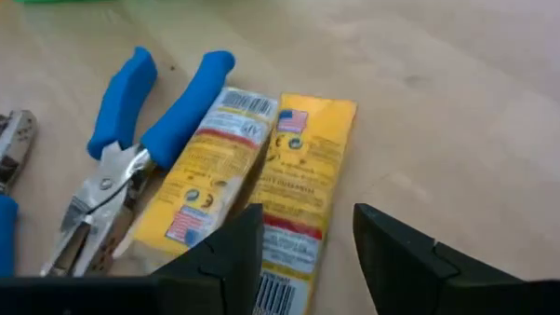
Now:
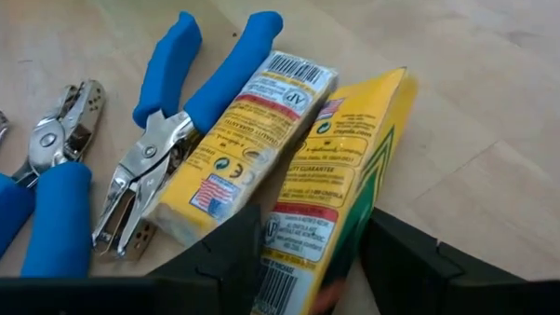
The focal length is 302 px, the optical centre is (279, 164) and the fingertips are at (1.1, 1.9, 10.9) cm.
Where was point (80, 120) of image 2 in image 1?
[7, 151]
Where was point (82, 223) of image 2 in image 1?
[6, 259]
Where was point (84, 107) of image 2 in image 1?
[12, 137]
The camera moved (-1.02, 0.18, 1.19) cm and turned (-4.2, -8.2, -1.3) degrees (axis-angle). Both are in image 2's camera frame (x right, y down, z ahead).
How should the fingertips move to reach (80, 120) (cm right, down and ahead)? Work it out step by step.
Same point in image 1: (7, 151)
Lens distortion: small
With the camera's turn undone = (7, 151) rotated by (4.2, 8.2, 1.3) degrees = (76, 126)
Parallax in y = 126 - 120 = 6 px, too small to triangulate
Depth by eye ≈ 14.0 cm
Right of the camera = (x - centre x) · depth / focal length = (80 - 279) · 14.0 / 302 = -9.2 cm
Down from the camera = (y - centre y) · depth / focal length = (120 - 164) · 14.0 / 302 = -2.0 cm
Offset = (right, down, depth) - fingertips = (-9.2, -2.0, 14.0) - (1.1, 1.9, 10.9) = (-10.3, -3.9, 3.1) cm
Between the fingers? no
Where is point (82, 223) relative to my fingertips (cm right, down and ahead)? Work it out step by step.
Same point in image 1: (6, 259)
Lens distortion: small
With the camera's turn undone = (6, 259) rotated by (4.2, 8.2, 1.3) degrees = (78, 222)
Parallax in x = 78 - 82 = -4 px, too small to triangulate
Depth by eye ≈ 11.7 cm
Right of the camera = (x - centre x) · depth / focal length = (82 - 279) · 11.7 / 302 = -7.6 cm
Down from the camera = (y - centre y) · depth / focal length = (223 - 164) · 11.7 / 302 = 2.3 cm
Offset = (right, down, depth) - fingertips = (-7.6, 2.3, 11.7) - (1.1, 1.9, 10.9) = (-8.7, 0.4, 0.8) cm
Between the fingers? no
